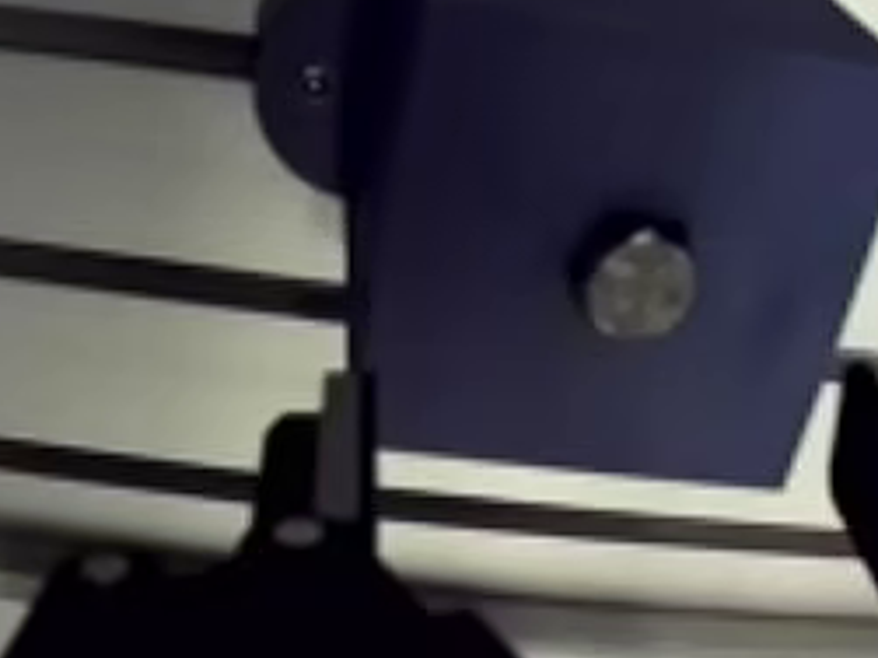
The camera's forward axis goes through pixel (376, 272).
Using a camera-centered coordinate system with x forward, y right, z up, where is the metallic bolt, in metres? (0.194, 0.037, -0.001)
